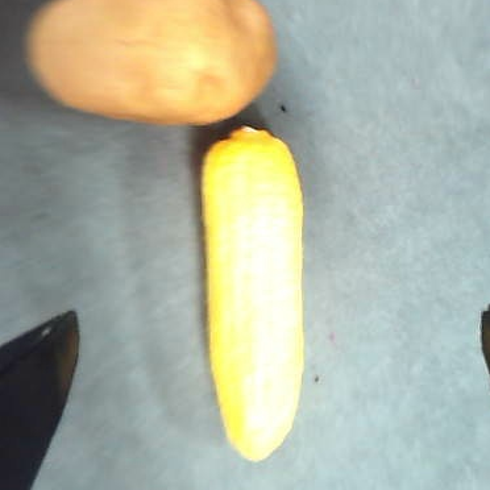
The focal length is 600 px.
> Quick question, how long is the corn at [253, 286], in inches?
5.4
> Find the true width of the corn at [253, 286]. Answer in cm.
4.0
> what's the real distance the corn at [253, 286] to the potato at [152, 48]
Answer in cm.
9.9
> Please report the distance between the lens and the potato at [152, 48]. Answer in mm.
220
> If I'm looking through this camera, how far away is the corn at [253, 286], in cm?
23.9
